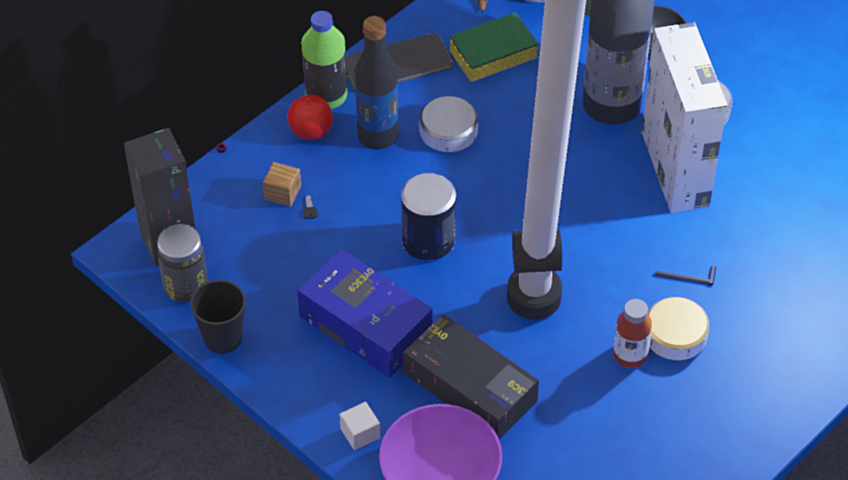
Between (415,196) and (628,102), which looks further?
(628,102)

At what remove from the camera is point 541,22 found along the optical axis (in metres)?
3.145

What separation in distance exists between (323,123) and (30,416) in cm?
96.5

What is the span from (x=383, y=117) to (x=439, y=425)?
1.628 ft

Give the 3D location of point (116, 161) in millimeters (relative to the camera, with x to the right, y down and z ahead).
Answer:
(-502, -128, 3357)

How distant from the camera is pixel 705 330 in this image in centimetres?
274.7

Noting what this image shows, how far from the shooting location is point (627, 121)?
3019mm

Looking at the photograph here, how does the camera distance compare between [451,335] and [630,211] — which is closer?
[451,335]

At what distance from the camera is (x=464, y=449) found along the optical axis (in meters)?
2.668

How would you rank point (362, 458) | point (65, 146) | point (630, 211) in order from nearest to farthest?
1. point (362, 458)
2. point (630, 211)
3. point (65, 146)

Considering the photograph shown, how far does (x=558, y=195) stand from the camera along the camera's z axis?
258.1 centimetres

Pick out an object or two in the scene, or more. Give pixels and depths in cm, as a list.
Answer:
- box (470,375): 268.3 cm
- hex key (690,278): 283.5 cm

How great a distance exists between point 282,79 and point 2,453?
0.848 m

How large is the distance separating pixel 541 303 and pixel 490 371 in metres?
0.142

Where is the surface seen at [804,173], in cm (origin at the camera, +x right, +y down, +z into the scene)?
(54.7, -9.6, 295.9)

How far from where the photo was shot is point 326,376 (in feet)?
9.007

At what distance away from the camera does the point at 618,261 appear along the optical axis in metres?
2.862

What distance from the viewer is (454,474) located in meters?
2.646
